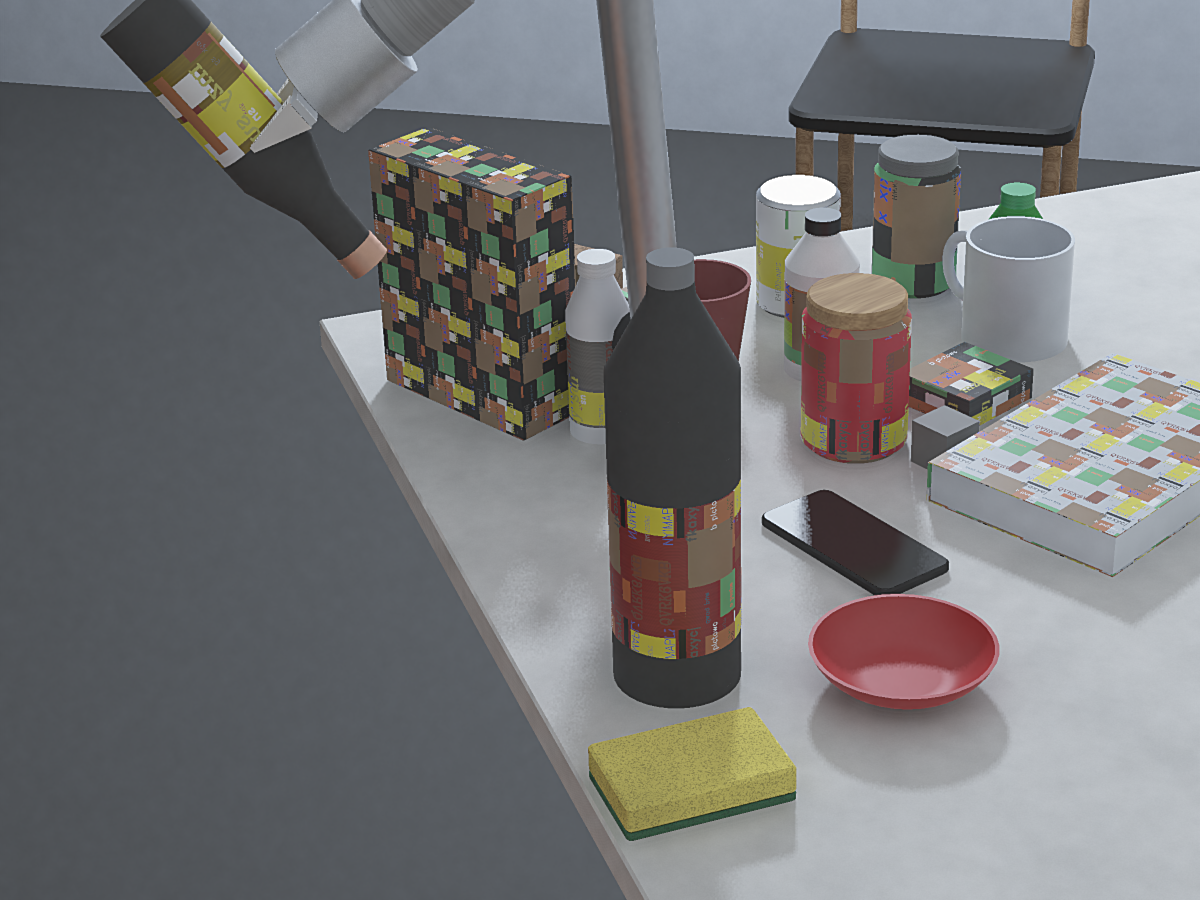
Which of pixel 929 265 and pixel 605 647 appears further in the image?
pixel 929 265

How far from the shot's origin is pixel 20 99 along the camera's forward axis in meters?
5.161

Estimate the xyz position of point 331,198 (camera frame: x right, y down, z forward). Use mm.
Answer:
(-180, -168, 1595)

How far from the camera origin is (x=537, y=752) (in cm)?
300.4

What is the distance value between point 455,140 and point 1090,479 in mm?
581

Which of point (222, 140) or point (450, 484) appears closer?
point (222, 140)

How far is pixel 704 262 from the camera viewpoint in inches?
79.53

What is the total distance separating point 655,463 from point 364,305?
272.6 centimetres

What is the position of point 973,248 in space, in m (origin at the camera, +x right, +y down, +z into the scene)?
(0.315, -0.170, 2.012)

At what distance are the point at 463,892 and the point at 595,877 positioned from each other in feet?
0.508

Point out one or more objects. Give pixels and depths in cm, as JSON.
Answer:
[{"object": "sponge", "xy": [691, 773], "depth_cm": 149.1}, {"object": "block", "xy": [939, 433], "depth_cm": 184.9}]

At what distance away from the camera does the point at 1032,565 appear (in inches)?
68.65

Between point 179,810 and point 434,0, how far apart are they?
5.312ft

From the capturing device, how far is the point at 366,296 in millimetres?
4218

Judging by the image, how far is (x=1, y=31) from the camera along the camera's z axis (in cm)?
520.4

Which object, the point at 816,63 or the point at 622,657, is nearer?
the point at 622,657

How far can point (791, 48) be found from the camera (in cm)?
473.7

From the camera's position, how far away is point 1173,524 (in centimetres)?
177.3
